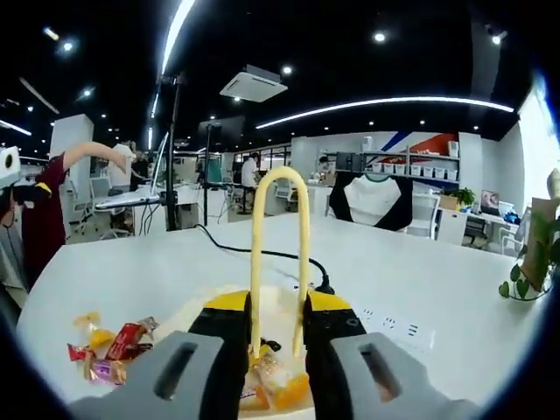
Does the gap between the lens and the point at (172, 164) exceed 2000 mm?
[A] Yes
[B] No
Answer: [B] No
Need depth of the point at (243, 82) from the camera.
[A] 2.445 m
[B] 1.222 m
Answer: [A] 2.445 m
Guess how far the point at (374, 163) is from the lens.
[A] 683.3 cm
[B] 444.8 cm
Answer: [B] 444.8 cm
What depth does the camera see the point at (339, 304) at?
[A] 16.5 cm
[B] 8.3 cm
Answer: [B] 8.3 cm
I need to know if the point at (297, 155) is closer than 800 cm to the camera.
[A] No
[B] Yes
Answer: [B] Yes
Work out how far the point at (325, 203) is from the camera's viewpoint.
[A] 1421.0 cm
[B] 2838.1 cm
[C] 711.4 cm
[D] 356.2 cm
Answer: [D] 356.2 cm
